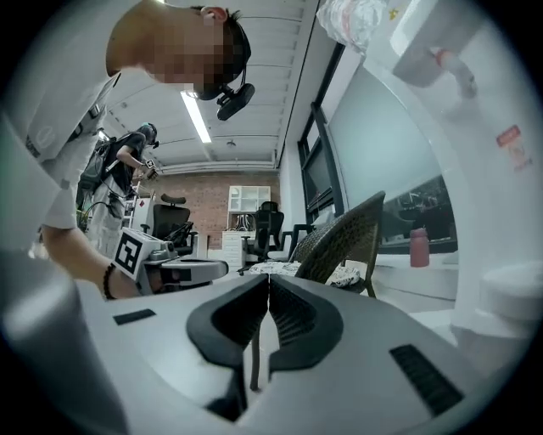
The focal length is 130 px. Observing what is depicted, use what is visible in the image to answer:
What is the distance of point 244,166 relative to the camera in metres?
3.275

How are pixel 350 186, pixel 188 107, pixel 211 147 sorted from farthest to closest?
pixel 211 147 → pixel 188 107 → pixel 350 186

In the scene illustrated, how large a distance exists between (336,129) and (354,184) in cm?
73.7

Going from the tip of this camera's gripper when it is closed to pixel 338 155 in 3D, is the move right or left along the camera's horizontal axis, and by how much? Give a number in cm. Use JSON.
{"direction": "right", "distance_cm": 79.4}

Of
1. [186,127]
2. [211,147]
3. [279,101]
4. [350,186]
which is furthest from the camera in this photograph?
[211,147]

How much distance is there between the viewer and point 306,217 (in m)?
2.146

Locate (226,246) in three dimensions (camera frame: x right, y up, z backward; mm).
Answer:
(-845, -669, -2385)

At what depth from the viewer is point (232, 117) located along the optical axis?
2.167 metres

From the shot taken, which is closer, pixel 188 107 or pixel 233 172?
pixel 188 107

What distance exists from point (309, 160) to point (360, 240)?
6.787ft

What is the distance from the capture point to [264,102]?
1890 millimetres

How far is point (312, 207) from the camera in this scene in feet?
6.438

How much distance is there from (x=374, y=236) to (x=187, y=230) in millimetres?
1764

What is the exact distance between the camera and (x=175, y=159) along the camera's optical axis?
3151 millimetres

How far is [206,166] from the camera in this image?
10.316 feet

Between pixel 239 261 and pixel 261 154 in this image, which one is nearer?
pixel 239 261

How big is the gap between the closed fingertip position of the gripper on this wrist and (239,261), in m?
2.462

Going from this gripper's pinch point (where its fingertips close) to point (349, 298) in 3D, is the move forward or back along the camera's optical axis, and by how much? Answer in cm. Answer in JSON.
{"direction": "back", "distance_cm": 4.0}

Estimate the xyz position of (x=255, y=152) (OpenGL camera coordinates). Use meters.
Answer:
(-0.390, 1.631, -3.274)

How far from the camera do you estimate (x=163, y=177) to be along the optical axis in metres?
3.303

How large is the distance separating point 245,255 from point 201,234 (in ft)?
3.846

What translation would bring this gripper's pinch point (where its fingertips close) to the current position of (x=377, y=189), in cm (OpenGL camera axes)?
(83.8, 22.8, -70.2)

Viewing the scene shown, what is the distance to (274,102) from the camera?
1.895 meters

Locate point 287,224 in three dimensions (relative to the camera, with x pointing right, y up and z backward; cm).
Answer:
(31.8, -22.6, -237.2)

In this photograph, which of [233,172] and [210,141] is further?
[233,172]

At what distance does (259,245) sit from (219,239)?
1.643 meters

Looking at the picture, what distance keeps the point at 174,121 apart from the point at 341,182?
3.273 metres
